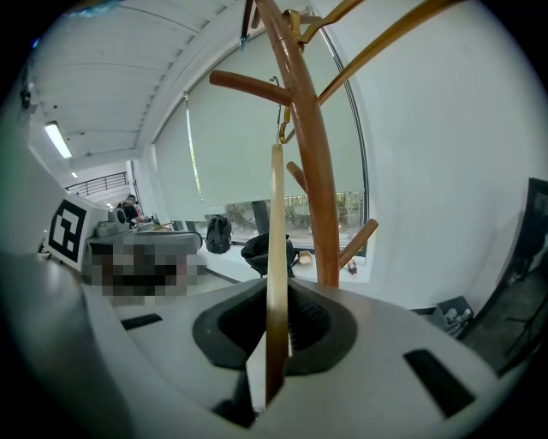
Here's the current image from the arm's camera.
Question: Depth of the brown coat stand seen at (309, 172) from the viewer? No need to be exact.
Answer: 0.13 metres

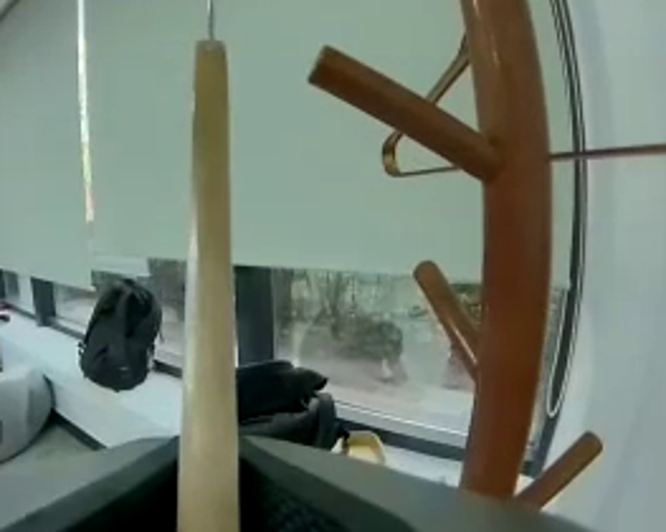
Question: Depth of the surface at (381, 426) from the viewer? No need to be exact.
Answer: 1.21 metres

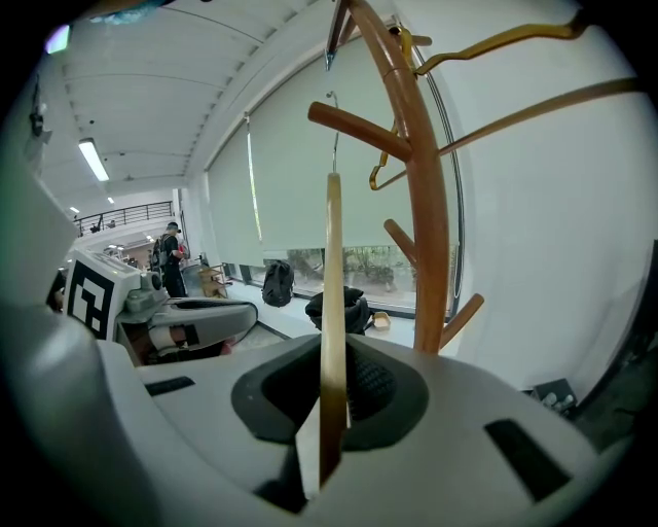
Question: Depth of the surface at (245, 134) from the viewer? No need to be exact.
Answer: 1.37 metres

